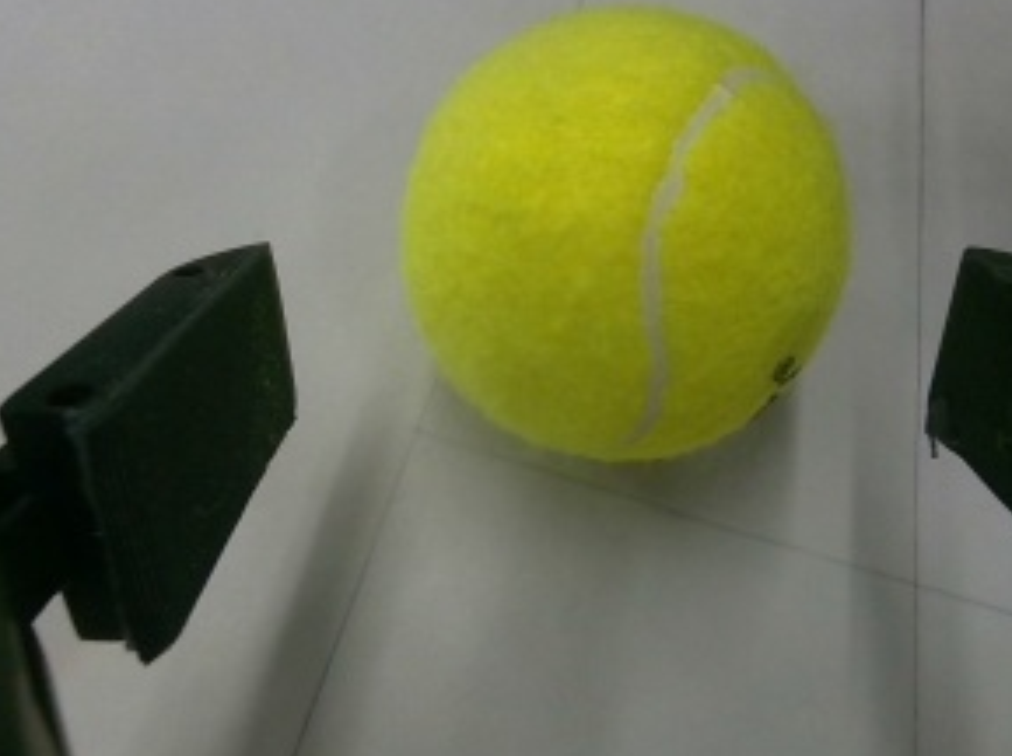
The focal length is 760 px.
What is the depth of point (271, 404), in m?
0.089
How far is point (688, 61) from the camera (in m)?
0.094
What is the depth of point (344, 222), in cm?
15.3
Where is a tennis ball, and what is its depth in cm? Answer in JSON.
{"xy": [628, 201], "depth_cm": 8.7}
